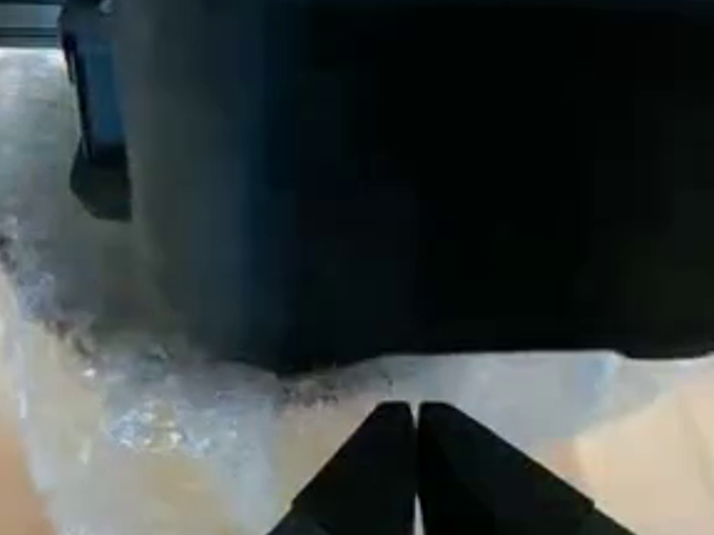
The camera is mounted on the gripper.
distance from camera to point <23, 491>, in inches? roughly 8.1 inches
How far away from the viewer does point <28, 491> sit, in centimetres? roughly 20.7 centimetres
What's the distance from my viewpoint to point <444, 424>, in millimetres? roughly 96 millimetres
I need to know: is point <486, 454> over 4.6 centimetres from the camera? yes
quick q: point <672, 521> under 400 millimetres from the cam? yes
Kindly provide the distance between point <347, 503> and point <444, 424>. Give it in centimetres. roughly 2.6 centimetres
